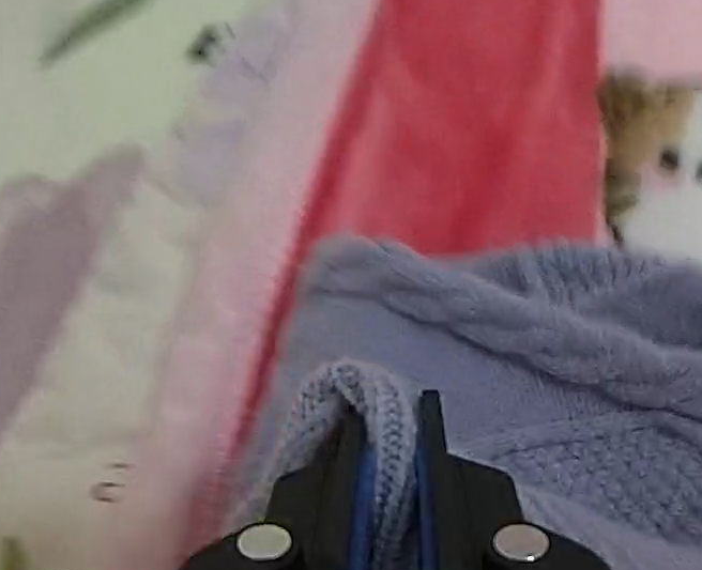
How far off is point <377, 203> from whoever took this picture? It's about 0.275 metres away.
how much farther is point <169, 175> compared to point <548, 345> Close to 0.150 metres.
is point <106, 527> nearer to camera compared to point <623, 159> yep
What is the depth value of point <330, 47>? The camera is 0.321 metres from point <330, 47>.
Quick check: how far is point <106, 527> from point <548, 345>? Estimated: 0.180 metres.
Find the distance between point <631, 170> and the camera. Somewhere near 0.270 metres.
